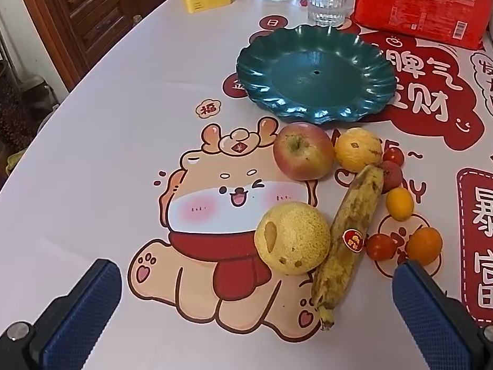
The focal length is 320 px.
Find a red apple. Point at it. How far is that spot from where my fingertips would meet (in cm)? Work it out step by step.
Where the fingertips would meet: at (252, 255), depth ~ 13.1 cm
Red apple: at (303, 150), depth ~ 33.2 cm
Ahead = object depth - fingertip depth = 33.2 - 13.1 = 20.1 cm
Right of the fingertips ~ 5.2 cm
Down from the fingertips ~ -5.6 cm
Distance = sqrt(ahead**2 + right**2 + down**2) = sqrt(20.1**2 + 5.2**2 + (-5.6)**2) = 21.5 cm
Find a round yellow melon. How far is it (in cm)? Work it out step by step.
Location: (291, 236)
Opposite edges: (292, 201), (292, 274)
Apparent size = 274 - 201 = 73 px
Real size ~ 6.4 cm
Distance from the camera = focal length * real size / apparent size = 320 * 6.4 / 73 = 28.1 cm
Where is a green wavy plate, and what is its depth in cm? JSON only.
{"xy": [314, 74], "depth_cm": 47.4}
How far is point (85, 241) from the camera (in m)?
0.342
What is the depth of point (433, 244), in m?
0.279
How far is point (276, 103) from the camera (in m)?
0.429
